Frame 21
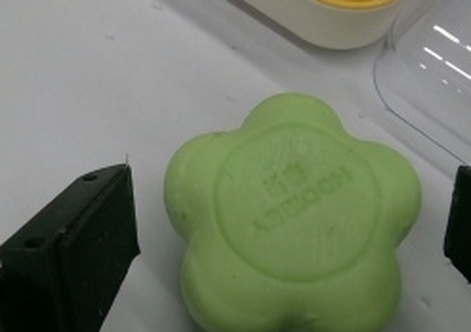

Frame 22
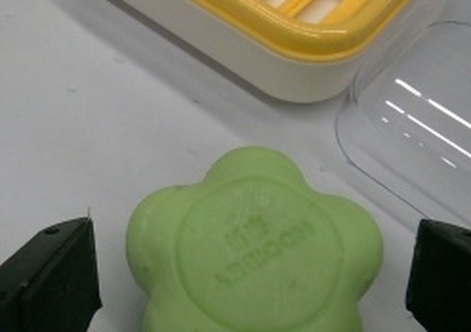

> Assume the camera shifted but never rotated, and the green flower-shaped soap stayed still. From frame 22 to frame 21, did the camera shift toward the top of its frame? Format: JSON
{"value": "no"}
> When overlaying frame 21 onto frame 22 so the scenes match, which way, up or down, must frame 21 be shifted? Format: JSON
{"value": "down"}
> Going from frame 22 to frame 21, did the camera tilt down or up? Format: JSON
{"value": "down"}
